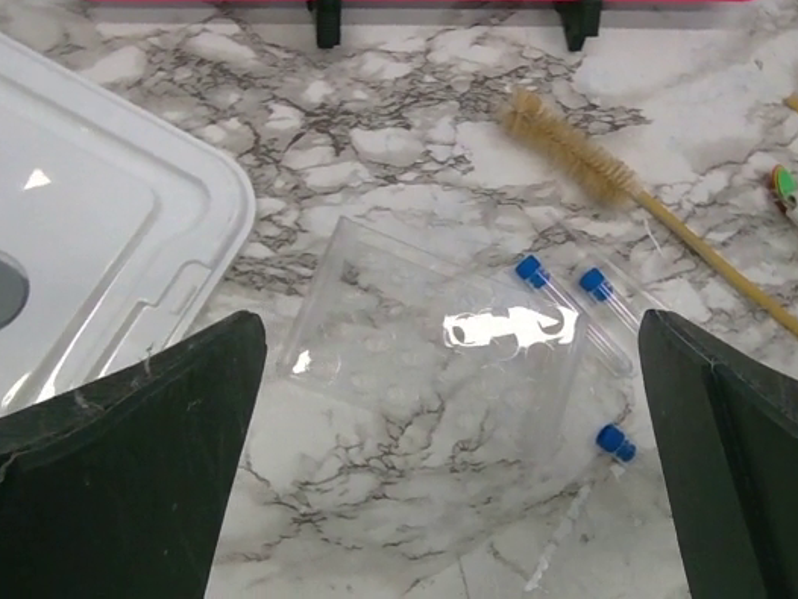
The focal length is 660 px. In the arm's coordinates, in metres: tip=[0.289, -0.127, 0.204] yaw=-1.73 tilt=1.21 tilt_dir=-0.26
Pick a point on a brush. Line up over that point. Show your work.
Brush: at (531, 122)
Spot straight below the gripper: (367, 400)
Gap right in the image ≈ 0.080 m
Gap up in the image ≈ 0.151 m
Image right, in the arm's axes = (cos(yaw), sin(yaw)) = (cos(-1.73), sin(-1.73)) = (-0.159, -0.987)
Image up, in the arm's axes = (-sin(yaw), cos(yaw)) = (0.987, -0.159)
Move = gap right × image right + gap up × image up = 0.080 × (-0.159, -0.987) + 0.151 × (0.987, -0.159) = (0.136, -0.103) m
Target = tip + move = (0.289, -0.127) + (0.136, -0.103) = (0.425, -0.230) m
Length of the move = √(0.136² + (-0.103)²) = 0.171 m
Already lined up (within 0.02 m)? 0.171 ≥ 0.02, so no
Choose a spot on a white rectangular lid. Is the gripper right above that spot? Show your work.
White rectangular lid: at (44, 219)
Spot straight below the gripper: (367, 400)
Gap right in the image ≈ -0.150 m
Gap up in the image ≈ 0.074 m
Image right, in the arm's axes = (cos(yaw), sin(yaw)) = (cos(-1.73), sin(-1.73)) = (-0.159, -0.987)
Image up, in the arm's axes = (-sin(yaw), cos(yaw)) = (0.987, -0.159)
Move = gap right × image right + gap up × image up = -0.150 × (-0.159, -0.987) + 0.074 × (0.987, -0.159) = (0.097, 0.136) m
Target = tip + move = (0.289, -0.127) + (0.097, 0.136) = (0.386, 0.009) m
Length of the move = √(0.097² + 0.136²) = 0.167 m
Lined up (within 0.02 m)? 0.167 ≥ 0.02, so no
